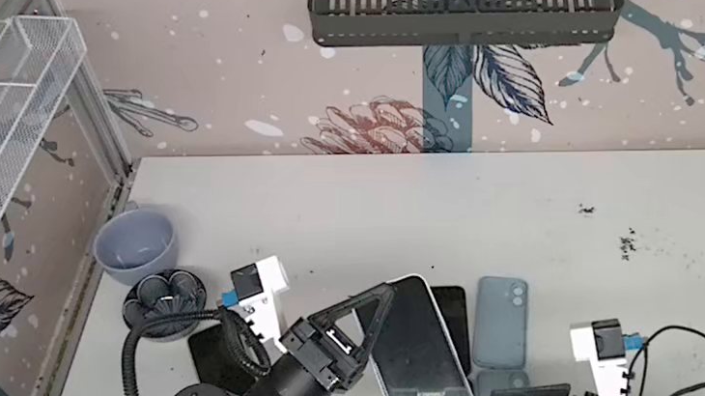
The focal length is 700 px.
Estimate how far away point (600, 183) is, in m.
1.23
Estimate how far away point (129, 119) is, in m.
1.23
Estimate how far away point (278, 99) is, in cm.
121.5
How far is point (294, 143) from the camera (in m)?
1.28
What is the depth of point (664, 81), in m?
1.19
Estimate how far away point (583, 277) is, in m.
1.09
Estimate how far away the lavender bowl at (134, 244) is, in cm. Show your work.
Endpoints: (96, 258), (173, 229)
Actual size ≈ 11.8 cm
Size in pixels = √((173 − 96)² + (258 − 229)²) = 82 px
Distance from the camera = focal length × actual size / size in pixels = 700 × 11.8 / 82 = 100.7 cm
